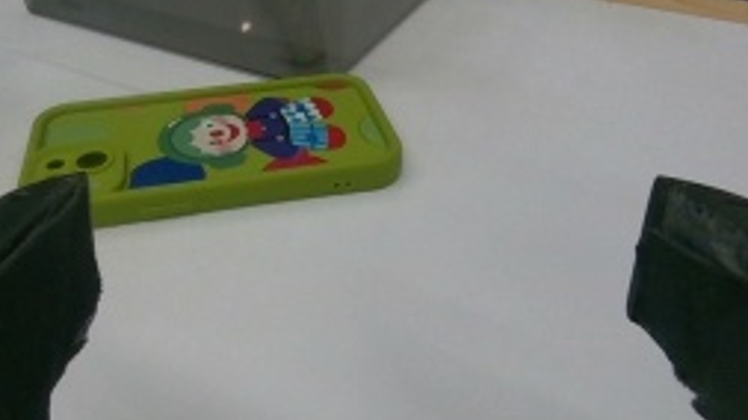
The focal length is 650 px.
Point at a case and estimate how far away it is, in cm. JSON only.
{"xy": [178, 152], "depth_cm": 26.0}
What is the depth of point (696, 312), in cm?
7.9
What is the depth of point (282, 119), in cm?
27.8
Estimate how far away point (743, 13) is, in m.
0.371
